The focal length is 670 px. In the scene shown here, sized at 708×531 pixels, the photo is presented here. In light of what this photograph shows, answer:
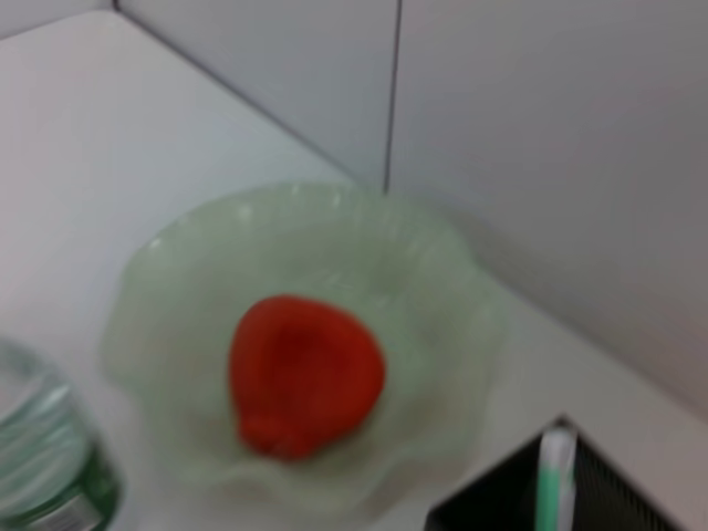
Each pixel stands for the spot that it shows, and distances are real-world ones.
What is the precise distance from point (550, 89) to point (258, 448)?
228 mm

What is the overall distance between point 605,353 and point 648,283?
74mm

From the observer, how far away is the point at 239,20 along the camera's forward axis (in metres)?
0.526

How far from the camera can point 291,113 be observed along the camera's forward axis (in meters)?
0.541

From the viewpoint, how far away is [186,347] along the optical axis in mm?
387

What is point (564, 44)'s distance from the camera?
12.43 inches

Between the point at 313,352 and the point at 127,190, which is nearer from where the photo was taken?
the point at 313,352

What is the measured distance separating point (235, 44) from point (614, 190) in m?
0.345

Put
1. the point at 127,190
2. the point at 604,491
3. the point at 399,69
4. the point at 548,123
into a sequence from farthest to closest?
1. the point at 127,190
2. the point at 399,69
3. the point at 548,123
4. the point at 604,491

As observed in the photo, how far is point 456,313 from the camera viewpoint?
15.89 inches

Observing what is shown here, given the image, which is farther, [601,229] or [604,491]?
[601,229]

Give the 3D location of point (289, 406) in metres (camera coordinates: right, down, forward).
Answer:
(-0.037, 0.071, 0.343)

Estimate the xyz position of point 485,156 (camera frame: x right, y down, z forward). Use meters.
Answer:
(0.073, -0.066, 0.397)

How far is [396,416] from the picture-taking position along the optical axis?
0.381 metres

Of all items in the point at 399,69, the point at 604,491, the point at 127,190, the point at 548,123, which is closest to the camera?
the point at 604,491

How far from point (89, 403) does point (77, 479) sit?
0.117 meters

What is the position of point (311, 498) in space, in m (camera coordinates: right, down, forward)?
(-0.026, 0.121, 0.353)

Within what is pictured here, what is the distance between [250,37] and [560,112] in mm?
284

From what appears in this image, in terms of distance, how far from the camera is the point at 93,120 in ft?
1.852

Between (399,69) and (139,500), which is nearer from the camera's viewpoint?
(139,500)

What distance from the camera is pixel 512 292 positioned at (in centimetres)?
44.6

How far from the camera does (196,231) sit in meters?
0.406

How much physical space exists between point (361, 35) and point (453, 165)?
0.100 m
